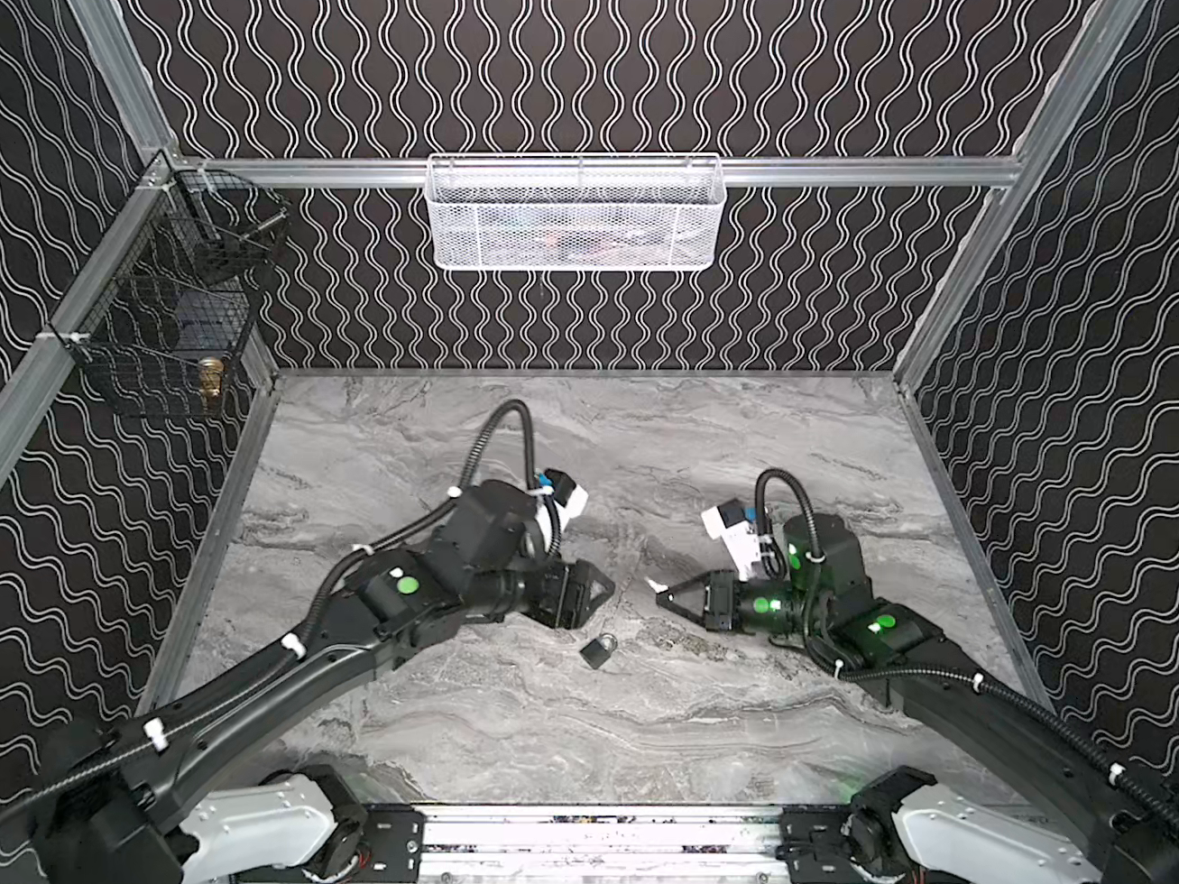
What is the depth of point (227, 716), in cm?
44.1
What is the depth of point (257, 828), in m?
0.55
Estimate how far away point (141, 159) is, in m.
0.91
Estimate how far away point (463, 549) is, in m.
0.56
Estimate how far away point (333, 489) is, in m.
1.06
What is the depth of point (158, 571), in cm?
93.1
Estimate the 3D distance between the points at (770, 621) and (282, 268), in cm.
90.7
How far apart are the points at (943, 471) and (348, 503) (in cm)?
99.3
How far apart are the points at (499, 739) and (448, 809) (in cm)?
9.6
